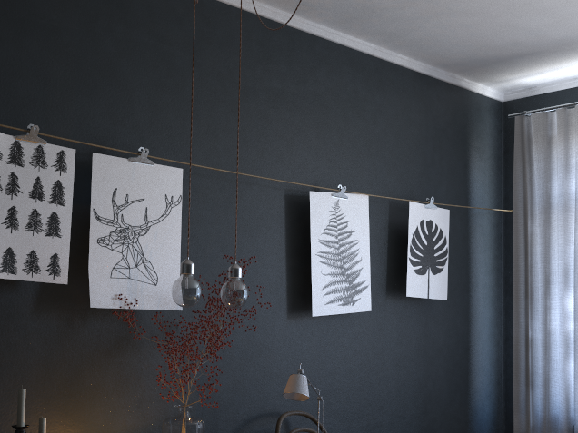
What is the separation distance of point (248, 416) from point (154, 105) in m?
1.57

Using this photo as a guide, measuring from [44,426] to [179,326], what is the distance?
2.99ft

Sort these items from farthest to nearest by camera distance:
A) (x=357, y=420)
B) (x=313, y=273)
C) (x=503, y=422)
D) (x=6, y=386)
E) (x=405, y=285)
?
(x=503, y=422) → (x=405, y=285) → (x=357, y=420) → (x=313, y=273) → (x=6, y=386)

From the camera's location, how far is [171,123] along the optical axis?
149 inches

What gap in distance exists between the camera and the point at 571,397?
4.99 m

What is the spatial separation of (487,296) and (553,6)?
2.09 m

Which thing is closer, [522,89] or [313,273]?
[313,273]

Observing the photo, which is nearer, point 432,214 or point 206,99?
point 206,99

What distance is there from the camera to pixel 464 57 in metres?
4.97

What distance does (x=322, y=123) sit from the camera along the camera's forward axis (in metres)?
4.48

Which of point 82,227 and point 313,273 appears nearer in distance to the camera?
point 82,227

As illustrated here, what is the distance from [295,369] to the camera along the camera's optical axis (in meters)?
4.20

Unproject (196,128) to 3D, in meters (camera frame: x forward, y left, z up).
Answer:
(3.89, 0.44, 0.42)

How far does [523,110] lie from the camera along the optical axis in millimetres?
5627

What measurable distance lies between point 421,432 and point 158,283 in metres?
2.18

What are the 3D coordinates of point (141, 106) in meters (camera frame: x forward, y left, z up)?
(3.68, 0.67, 0.49)

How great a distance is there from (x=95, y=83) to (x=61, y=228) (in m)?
0.69

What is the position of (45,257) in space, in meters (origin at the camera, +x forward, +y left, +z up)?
(3.21, 0.96, -0.16)

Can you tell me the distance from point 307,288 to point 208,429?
0.94 meters

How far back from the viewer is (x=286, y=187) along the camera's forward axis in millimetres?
4259

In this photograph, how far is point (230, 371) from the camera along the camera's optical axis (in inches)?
154

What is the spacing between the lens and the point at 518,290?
5306 millimetres

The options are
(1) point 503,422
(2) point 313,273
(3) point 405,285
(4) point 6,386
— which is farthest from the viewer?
(1) point 503,422
